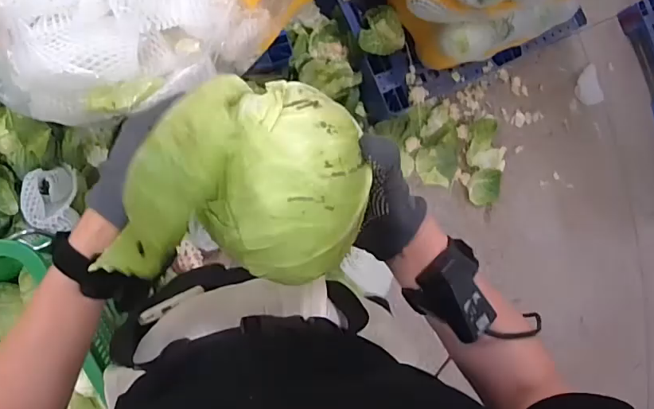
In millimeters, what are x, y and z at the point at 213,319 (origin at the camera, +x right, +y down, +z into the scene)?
(-99, 107, 433)

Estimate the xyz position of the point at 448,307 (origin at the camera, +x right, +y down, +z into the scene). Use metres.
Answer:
(0.090, 0.076, 0.345)

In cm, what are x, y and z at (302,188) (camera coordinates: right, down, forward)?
(-1.4, -0.9, 27.7)

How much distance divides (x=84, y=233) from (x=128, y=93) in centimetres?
41.1

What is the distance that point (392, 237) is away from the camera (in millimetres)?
382

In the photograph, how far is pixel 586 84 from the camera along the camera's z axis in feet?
6.235

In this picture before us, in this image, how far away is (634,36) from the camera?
78.27 inches

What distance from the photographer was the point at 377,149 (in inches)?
12.54

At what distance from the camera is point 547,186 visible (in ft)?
5.787

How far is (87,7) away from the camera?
578 mm

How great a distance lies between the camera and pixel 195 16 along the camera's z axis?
63.5 cm

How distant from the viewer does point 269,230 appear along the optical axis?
0.905 feet

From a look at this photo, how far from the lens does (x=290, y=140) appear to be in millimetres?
284
